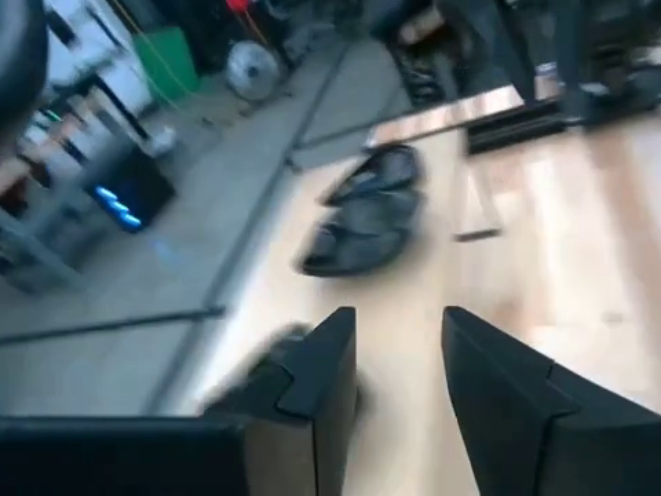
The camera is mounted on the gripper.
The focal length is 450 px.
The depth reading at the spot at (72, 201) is 11.6 feet.
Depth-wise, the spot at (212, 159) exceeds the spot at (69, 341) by 3.8 feet.
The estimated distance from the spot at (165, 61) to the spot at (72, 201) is 6.2 feet.
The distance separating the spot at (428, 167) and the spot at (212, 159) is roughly 11.7 feet.
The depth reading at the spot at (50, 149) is 11.0 feet.
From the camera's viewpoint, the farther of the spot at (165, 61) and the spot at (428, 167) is the spot at (165, 61).
